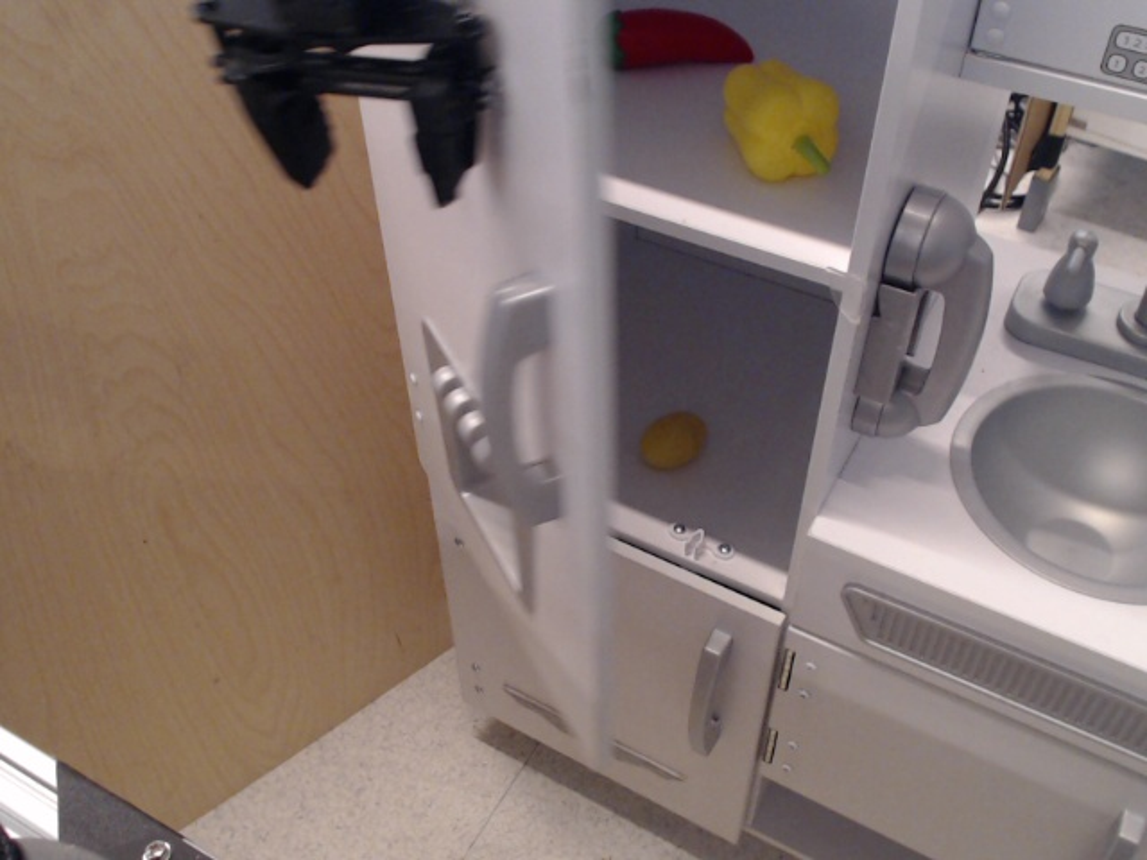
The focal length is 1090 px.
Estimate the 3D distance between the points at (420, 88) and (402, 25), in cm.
1.9
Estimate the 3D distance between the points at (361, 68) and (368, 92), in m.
0.008
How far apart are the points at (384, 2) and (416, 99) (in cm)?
3.2
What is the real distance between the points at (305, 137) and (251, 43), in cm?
4.0
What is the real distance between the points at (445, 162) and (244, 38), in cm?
7.8
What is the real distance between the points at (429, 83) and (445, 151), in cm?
2.4
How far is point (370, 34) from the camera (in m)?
0.341
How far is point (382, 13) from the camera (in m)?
0.347
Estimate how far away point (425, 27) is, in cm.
34.1
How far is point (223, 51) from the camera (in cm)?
37.3
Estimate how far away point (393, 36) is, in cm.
33.9
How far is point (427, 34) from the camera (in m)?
0.338
